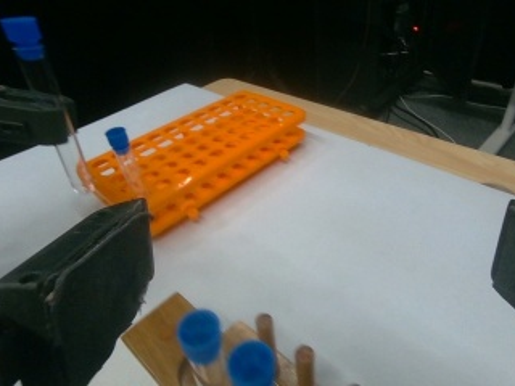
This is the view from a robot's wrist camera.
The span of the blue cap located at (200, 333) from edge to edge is 0.6 in.
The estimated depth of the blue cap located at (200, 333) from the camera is 5.1 in.
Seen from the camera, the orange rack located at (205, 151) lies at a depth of 14.8 in.
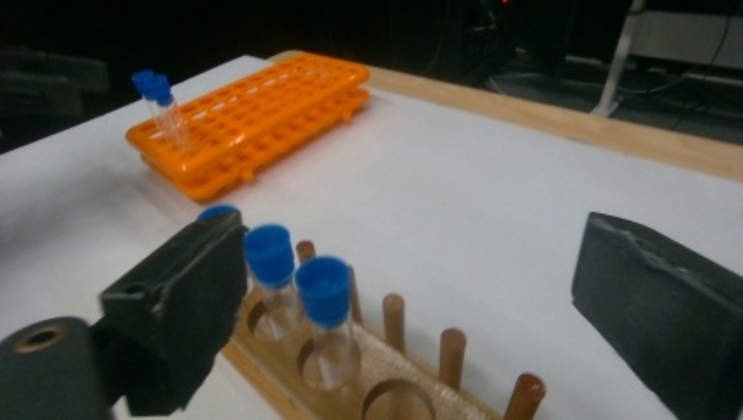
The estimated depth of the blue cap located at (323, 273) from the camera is 4.6 in.
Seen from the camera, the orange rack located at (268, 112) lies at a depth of 15.1 in.
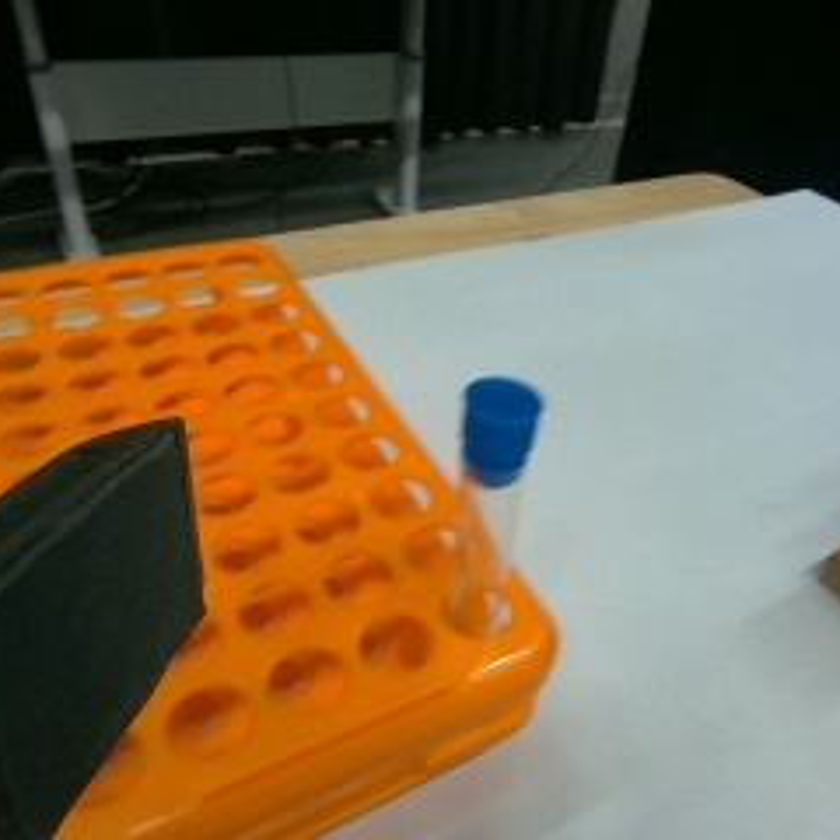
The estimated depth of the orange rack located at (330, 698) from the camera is 6.8 in.
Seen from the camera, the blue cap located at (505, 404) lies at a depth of 6.1 in.
